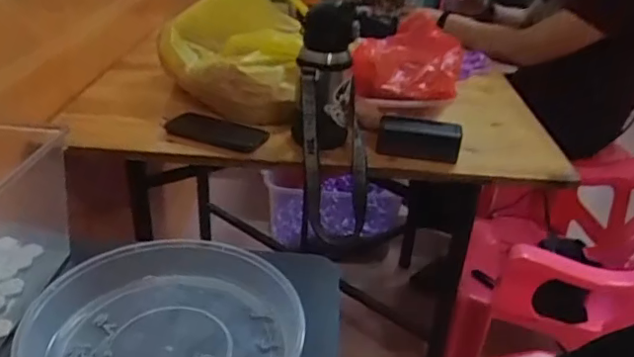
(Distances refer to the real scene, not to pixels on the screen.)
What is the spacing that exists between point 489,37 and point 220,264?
1.149 metres

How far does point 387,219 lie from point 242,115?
1.134 metres

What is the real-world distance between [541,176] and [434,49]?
318 mm

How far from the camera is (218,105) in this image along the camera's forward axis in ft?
3.240

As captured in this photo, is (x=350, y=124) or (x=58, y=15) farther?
(x=58, y=15)

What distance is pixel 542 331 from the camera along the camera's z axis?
4.014 feet

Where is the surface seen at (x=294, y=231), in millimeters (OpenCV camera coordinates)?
(-80, 191, 1968)

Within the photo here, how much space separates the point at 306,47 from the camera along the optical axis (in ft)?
2.808

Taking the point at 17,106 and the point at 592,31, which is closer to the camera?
the point at 17,106

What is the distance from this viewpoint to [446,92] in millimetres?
924

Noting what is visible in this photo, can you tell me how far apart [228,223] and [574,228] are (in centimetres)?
129.4

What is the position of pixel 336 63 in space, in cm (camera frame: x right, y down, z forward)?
(2.9, -17.5, 85.0)

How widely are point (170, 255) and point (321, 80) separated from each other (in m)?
0.382

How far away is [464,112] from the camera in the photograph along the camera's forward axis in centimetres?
101.9

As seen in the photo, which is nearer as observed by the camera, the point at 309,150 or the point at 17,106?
the point at 309,150

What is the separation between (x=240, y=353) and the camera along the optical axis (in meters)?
0.495

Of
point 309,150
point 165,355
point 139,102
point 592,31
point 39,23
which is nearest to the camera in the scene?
point 165,355

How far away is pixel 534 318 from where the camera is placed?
121.7 cm

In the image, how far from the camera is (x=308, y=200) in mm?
929

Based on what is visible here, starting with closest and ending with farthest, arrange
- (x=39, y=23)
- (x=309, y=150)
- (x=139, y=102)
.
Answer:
(x=309, y=150), (x=39, y=23), (x=139, y=102)

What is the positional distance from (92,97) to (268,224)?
1.036 metres

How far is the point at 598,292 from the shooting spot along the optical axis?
119.9 centimetres

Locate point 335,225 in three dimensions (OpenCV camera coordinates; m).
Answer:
(0.065, 0.169, 1.970)
